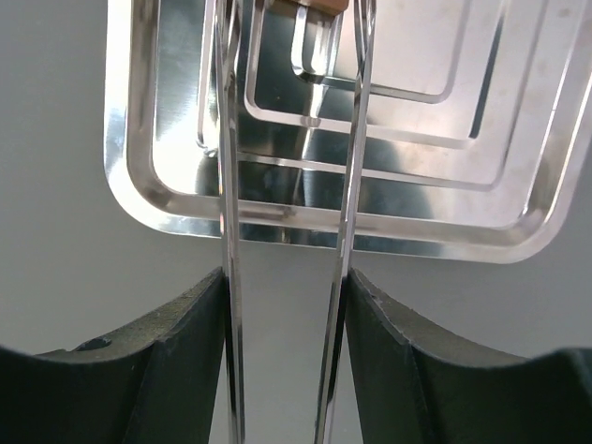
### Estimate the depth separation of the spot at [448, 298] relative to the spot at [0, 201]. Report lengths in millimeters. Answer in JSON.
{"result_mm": 52}

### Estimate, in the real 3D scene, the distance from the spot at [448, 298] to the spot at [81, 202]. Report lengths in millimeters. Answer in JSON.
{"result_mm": 220}

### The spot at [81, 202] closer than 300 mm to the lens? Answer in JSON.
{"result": true}

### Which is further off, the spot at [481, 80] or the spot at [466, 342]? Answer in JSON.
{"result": "spot at [481, 80]"}

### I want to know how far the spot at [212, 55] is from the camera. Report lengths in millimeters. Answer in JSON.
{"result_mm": 179}

